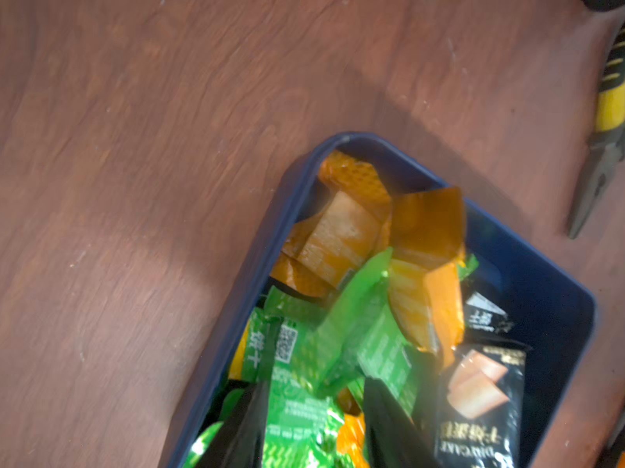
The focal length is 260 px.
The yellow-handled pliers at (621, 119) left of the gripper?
no
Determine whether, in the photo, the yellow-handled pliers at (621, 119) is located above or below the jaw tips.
above
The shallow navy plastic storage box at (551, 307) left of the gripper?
no
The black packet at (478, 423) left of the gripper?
no
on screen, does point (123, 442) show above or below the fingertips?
below
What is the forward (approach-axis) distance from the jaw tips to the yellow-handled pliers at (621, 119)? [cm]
14.9 cm
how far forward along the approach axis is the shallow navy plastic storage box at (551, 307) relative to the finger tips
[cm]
6.6 cm
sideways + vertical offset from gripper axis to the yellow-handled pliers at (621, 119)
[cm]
22.5 cm right, 7.4 cm up
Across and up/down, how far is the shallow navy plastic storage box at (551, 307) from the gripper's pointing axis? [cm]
14.6 cm right, 2.2 cm down
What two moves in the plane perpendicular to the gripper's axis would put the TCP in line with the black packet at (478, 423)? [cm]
8.1 cm right, 5.0 cm down
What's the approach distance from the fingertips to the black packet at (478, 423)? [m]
0.017 m
